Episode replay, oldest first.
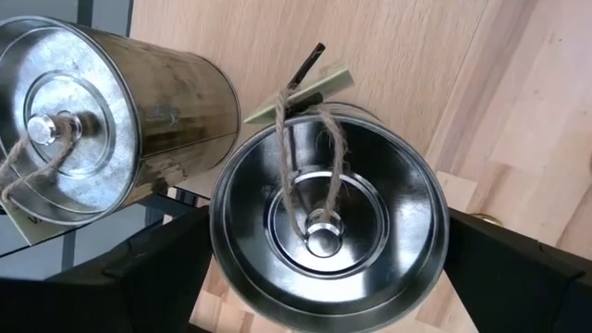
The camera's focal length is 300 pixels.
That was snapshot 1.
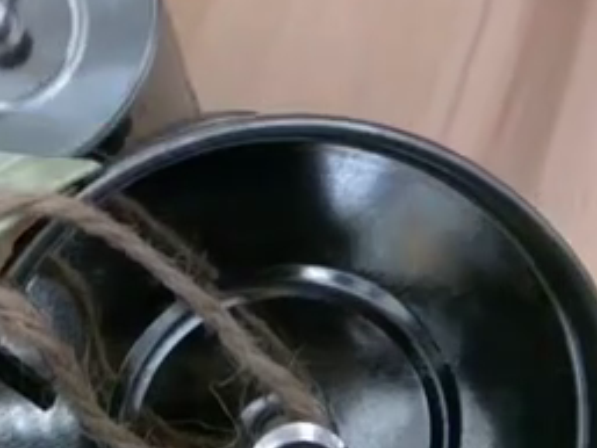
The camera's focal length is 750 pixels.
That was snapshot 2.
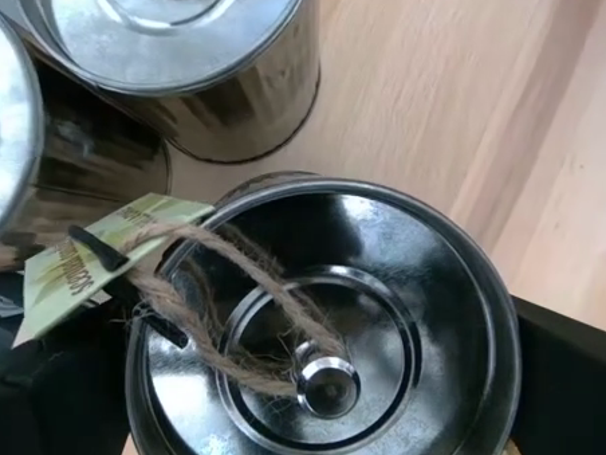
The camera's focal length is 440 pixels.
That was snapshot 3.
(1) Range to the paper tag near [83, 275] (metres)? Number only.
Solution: 0.076
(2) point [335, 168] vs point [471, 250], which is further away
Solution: point [335, 168]
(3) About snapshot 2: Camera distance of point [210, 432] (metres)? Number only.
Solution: 0.091
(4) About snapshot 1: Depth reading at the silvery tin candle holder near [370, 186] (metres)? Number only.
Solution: 0.088
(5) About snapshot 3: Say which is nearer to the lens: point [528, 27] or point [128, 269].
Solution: point [128, 269]
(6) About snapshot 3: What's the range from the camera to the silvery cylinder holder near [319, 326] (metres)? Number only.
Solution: 0.083
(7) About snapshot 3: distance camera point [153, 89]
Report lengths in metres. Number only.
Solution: 0.095
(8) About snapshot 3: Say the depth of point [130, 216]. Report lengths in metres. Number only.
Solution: 0.092
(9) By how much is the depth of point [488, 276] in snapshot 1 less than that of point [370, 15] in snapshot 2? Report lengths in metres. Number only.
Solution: 0.168
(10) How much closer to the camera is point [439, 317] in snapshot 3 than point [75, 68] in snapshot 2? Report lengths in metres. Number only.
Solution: 0.056
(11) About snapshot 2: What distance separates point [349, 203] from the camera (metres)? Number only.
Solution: 0.094
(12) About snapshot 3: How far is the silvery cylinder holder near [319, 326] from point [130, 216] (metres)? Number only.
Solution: 0.047
